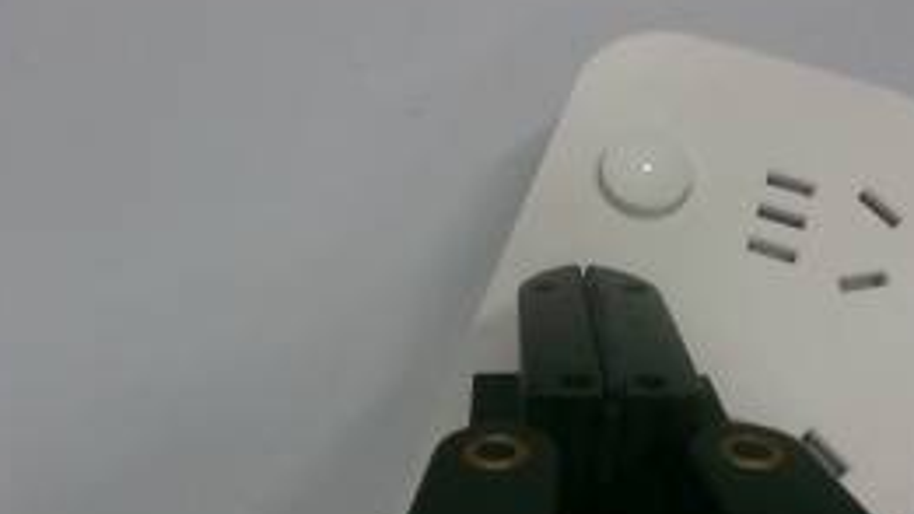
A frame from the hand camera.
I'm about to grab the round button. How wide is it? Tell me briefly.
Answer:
1.5 centimetres
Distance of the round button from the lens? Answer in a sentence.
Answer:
It's roughly 12.2 centimetres from the lens.
